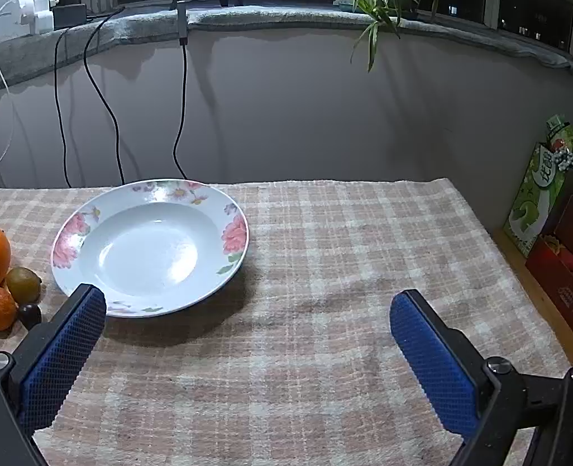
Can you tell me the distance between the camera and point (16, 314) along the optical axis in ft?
0.718

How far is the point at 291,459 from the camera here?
0.176m

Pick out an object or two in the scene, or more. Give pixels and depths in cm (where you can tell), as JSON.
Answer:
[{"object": "green bag", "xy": [544, 185]}, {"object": "plate", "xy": [151, 247], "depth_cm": 30.6}]

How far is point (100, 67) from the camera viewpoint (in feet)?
1.457

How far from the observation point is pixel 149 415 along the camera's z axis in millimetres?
188

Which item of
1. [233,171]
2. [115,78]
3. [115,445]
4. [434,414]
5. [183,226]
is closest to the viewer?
[115,445]

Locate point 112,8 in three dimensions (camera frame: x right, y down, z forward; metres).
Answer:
(-0.628, -0.819, 0.949)

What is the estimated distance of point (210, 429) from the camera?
0.612ft

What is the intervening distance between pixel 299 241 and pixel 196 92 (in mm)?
320

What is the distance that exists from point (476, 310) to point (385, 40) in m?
0.421

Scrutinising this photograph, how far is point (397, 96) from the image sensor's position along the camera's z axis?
0.534 metres

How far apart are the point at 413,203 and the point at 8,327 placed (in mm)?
440

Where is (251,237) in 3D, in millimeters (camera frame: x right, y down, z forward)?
(-35, 4, 337)

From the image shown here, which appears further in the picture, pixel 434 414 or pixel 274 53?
pixel 274 53

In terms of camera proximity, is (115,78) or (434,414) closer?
(434,414)

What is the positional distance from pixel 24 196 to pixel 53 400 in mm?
417

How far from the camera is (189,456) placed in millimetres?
171

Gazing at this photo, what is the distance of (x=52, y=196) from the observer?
0.363m
